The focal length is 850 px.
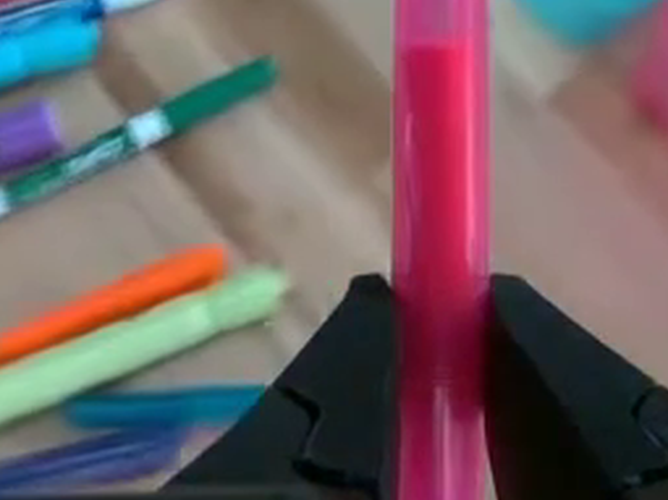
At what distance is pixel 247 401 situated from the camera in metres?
0.290

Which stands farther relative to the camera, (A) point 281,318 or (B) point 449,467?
(A) point 281,318

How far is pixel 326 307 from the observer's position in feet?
1.003

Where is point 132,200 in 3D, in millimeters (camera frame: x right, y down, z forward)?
(-72, -18, 308)

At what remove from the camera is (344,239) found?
1.023 feet

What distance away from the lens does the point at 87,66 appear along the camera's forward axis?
1.044 feet

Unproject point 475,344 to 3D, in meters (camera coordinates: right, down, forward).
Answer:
(0.016, 0.011, 0.097)

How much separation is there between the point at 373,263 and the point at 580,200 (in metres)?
0.085

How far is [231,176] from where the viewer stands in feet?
1.028

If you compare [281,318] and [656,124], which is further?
[656,124]

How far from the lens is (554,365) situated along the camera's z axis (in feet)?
0.260

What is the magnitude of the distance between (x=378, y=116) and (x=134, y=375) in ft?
0.425

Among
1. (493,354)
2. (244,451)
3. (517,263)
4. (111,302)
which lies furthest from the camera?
(517,263)

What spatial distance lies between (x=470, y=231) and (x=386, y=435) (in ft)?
0.106

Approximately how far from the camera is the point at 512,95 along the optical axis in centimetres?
33.1

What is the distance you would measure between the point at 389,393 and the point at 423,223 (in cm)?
2.5

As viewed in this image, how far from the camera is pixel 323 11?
0.332m

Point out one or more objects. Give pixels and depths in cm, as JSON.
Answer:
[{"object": "pink marker", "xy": [438, 166], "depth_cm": 9.3}]
